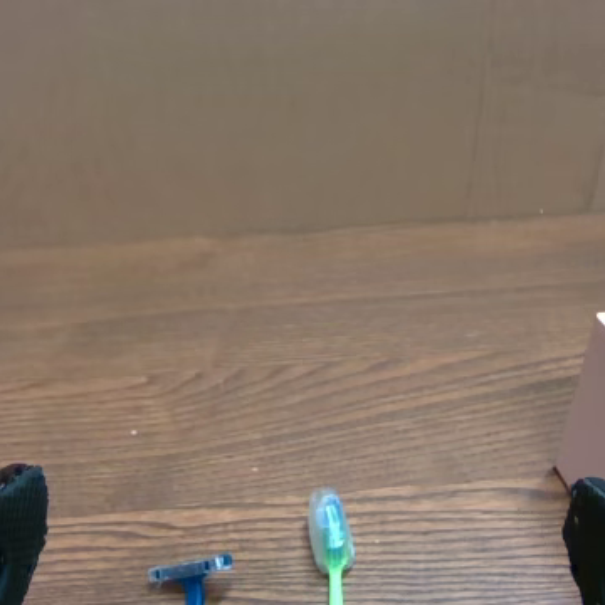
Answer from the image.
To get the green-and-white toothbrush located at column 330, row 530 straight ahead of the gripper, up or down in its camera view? down
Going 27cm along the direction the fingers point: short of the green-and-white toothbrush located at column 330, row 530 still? no
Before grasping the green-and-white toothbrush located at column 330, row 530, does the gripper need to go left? no
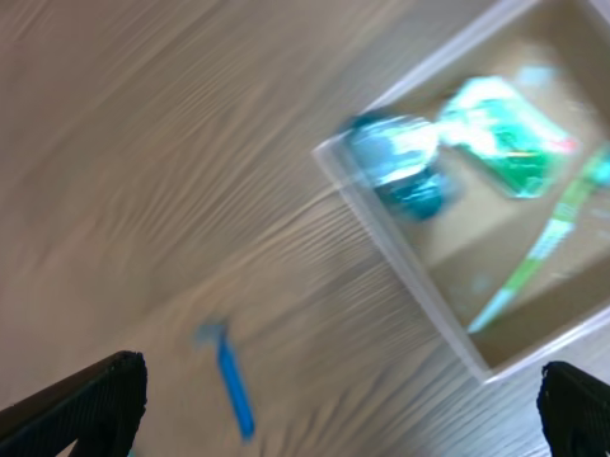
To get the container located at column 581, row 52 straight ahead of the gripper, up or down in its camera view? up
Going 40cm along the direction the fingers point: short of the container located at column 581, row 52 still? no
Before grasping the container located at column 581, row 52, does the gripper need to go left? no
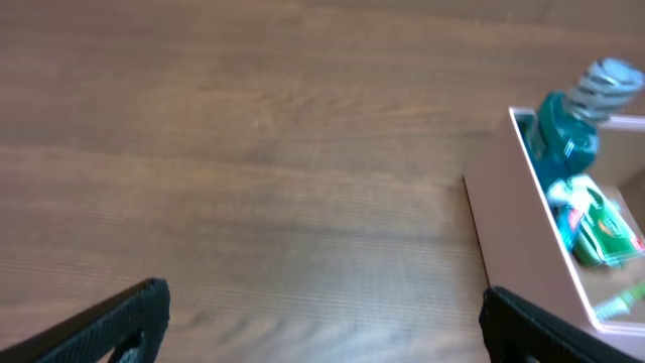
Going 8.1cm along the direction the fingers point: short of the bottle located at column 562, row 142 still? yes
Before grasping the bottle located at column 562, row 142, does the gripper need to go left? no
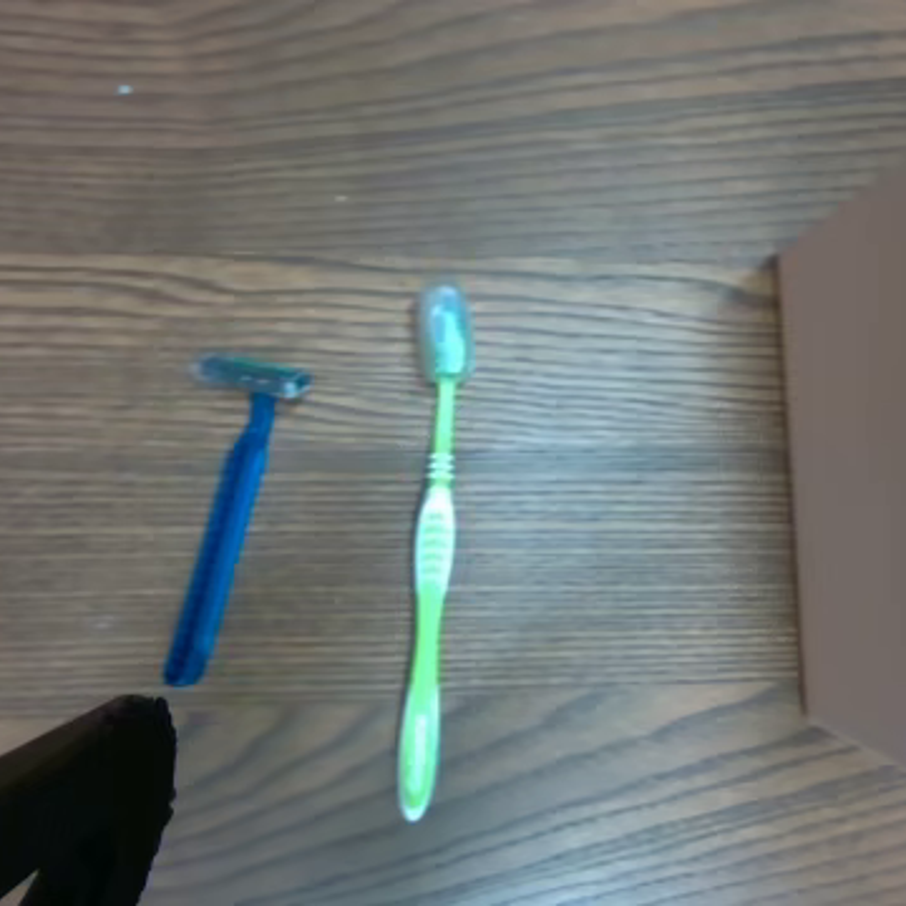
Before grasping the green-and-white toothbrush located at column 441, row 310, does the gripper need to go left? yes
